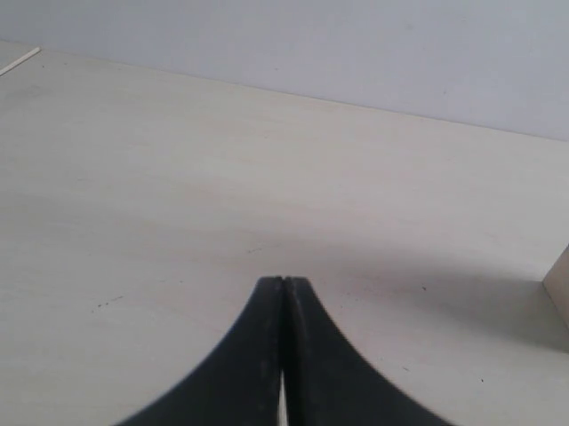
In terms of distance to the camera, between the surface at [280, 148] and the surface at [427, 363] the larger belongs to the surface at [280, 148].
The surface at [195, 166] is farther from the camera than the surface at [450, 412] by 7.3 inches.
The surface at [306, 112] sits 24.9 inches from the camera.
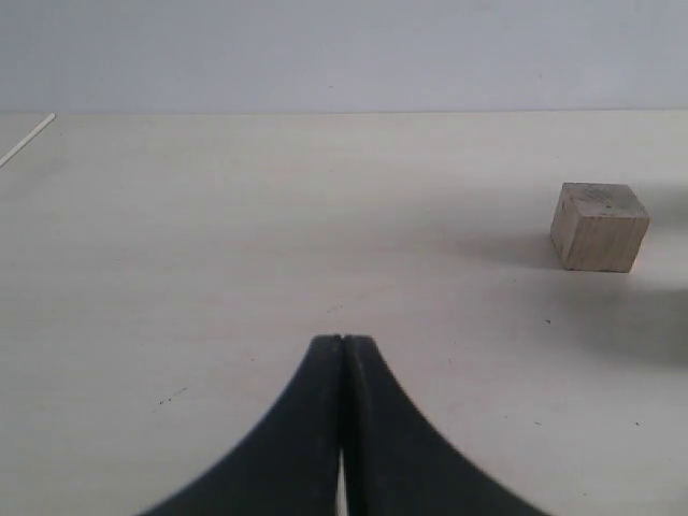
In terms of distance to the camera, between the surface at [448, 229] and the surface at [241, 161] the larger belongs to the surface at [241, 161].
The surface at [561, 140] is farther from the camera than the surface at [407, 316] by 8.8 inches.
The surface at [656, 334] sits 14.1 inches from the camera.
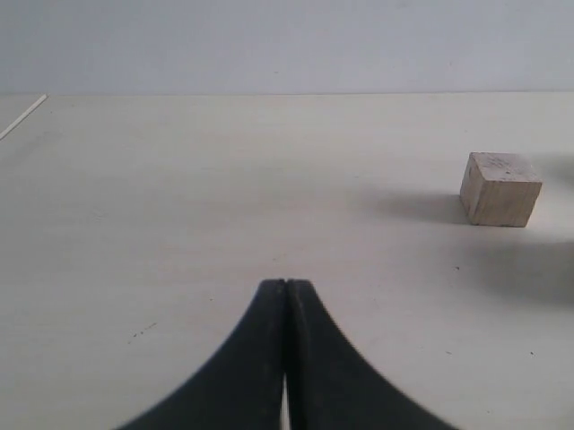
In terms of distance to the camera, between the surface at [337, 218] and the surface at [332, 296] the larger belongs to the surface at [337, 218].
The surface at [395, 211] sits 17.0 inches from the camera.
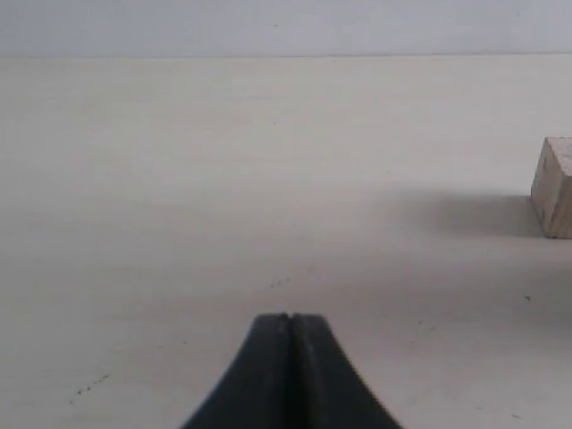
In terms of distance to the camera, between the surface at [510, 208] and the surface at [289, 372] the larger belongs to the surface at [510, 208].
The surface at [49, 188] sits 18.5 inches from the camera.
